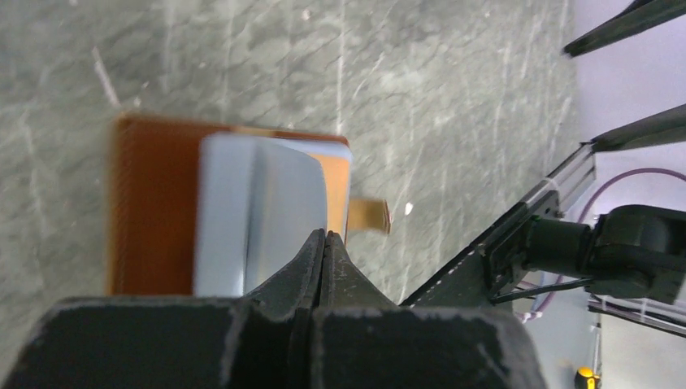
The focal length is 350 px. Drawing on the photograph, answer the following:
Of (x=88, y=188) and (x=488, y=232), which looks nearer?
(x=88, y=188)

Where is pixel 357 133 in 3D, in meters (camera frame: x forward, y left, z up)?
(0.246, -0.010, 0.042)

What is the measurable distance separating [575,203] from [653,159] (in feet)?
0.45

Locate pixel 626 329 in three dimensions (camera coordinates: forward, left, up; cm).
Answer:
(77.1, -63.0, -29.9)

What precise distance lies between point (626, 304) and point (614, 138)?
0.68 meters

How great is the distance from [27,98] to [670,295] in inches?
18.50

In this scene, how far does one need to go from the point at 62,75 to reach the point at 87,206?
0.177ft

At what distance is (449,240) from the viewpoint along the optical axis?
33.1 centimetres

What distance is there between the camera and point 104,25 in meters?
0.15

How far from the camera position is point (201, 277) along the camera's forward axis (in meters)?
0.18

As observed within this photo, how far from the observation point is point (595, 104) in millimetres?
571

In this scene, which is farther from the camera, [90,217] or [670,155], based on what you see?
[670,155]

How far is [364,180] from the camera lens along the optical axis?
0.25m

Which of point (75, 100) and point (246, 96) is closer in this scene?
point (75, 100)

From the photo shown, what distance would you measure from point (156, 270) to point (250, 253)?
0.148 feet

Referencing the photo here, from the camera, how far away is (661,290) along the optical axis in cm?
31.5

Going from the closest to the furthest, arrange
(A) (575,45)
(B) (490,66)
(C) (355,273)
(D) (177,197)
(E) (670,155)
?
1. (C) (355,273)
2. (A) (575,45)
3. (D) (177,197)
4. (B) (490,66)
5. (E) (670,155)

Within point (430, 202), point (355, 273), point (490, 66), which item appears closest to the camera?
point (355, 273)

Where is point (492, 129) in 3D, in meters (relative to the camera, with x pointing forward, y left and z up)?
(0.369, -0.157, 0.068)

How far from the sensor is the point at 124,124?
0.15m

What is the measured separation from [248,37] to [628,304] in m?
0.76

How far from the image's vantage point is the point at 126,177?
158 millimetres

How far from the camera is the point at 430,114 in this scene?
0.30m
